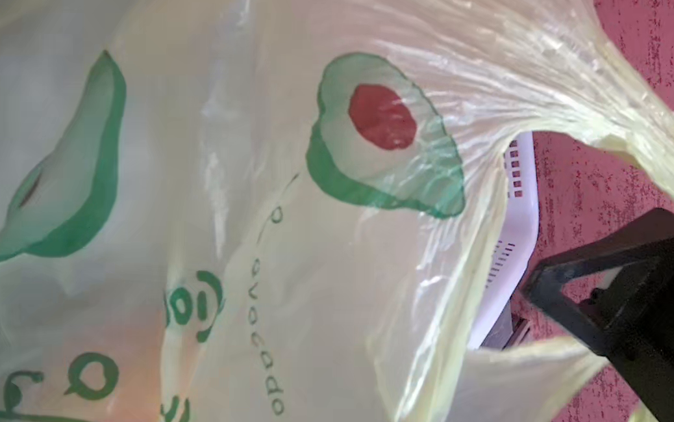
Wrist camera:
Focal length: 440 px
Along the viewing direction, how far away is pixel (637, 313) (centimetres)? Format: JSON -> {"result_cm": 16.7}
I need to know if pixel (482, 86) is closer than 20 centimeters to the camera. Format: JSON -> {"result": true}
Checking: how far is pixel (613, 217) from my camera right now (centimetres)? Format: JSON -> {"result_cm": 62.5}
From the camera, how far is pixel (655, 410) (centimetres)? Format: JSON -> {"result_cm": 15.6}
